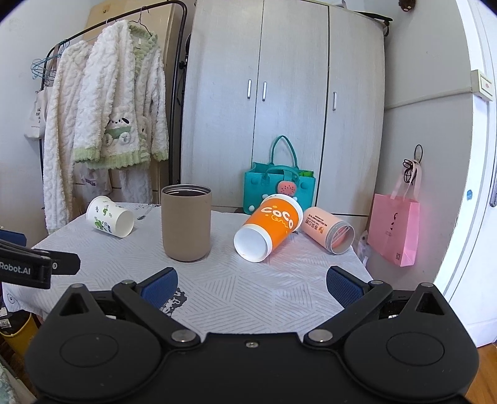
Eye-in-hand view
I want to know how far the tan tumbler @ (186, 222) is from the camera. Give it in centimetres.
30.5 cm
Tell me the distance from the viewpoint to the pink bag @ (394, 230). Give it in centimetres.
82.0 cm
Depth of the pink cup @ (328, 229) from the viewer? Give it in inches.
15.2 in
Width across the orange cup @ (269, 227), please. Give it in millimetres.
66 mm
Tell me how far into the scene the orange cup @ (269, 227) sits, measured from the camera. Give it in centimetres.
34.6 cm
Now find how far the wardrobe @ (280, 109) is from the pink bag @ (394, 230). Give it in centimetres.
75.1 cm
